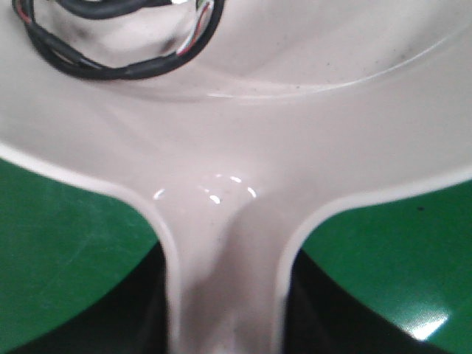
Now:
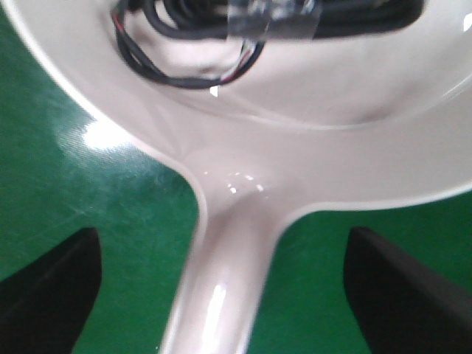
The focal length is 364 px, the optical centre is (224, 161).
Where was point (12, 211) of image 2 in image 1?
[17, 264]
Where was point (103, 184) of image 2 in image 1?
[93, 206]
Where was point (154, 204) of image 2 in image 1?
hidden
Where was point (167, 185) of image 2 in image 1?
hidden
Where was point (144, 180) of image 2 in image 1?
hidden
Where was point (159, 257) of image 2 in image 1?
hidden
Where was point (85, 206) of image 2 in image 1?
[85, 235]
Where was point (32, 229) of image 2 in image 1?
[44, 276]
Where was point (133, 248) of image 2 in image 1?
hidden
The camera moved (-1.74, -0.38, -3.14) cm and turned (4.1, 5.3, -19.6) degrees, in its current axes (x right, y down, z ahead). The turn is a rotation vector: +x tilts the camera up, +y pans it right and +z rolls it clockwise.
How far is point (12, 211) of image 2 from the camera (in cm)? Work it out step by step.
In image 1: (17, 264)
Lens distortion: small
With the camera's turn undone = (17, 264) rotated by (-4.1, -5.3, 19.6) degrees = (-63, 211)
Shift in x = -63 − 12 = -75 px
Pixels from centre = -63 − 224 = -287 px
Depth = (focal length × move right − pixels from centre × move ahead) / shift = (364 × (-1.74) − (-287) × (-3.14)) / (-75) = (-633.36 − 901.18) / (-75) = -1534.54 / (-75) = 20.5 cm
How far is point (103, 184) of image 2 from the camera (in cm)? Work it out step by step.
In image 1: (93, 206)
Lens distortion: small
With the camera's turn undone = (93, 206) rotated by (-4.1, -5.3, 19.6) degrees = (41, 180)
Shift in x = 41 − 103 = -62 px
Pixels from centre = 41 − 224 = -183 px
Depth = (focal length × move right − pixels from centre × move ahead) / shift = (364 × (-1.74) − (-183) × (-3.14)) / (-62) = (-633.36 − 574.62) / (-62) = -1207.98 / (-62) = 19.5 cm
